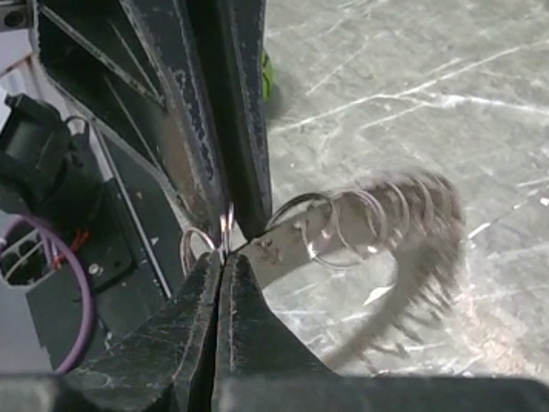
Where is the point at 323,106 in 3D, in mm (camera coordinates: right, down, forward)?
(46, -94, 572)

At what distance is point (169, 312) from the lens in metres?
0.10

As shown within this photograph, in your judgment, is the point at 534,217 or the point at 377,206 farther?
the point at 534,217

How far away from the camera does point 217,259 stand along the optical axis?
5.52 inches

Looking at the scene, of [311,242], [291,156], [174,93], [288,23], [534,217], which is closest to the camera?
[174,93]

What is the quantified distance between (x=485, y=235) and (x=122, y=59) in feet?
1.20

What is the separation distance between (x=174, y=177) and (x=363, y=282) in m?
0.34

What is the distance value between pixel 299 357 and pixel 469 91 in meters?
0.48

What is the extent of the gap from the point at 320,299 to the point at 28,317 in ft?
0.94

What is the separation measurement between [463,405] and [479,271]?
0.44 meters

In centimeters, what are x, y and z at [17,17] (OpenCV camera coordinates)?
(-7.6, -5.6, 17.3)

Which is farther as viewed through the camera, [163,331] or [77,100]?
[77,100]

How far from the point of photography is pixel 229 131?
0.512ft

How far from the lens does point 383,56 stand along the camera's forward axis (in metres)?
0.58

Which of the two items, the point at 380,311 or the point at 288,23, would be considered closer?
the point at 380,311

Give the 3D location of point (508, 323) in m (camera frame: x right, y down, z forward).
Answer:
(0.159, 0.080, 0.423)

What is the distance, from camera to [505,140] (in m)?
0.49

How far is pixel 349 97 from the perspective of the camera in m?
0.57

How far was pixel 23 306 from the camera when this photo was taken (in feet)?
1.88

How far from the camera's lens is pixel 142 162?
16.4 cm

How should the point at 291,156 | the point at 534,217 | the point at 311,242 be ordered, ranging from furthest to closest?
the point at 291,156, the point at 534,217, the point at 311,242

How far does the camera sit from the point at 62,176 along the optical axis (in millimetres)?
548

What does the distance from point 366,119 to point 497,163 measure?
122 mm
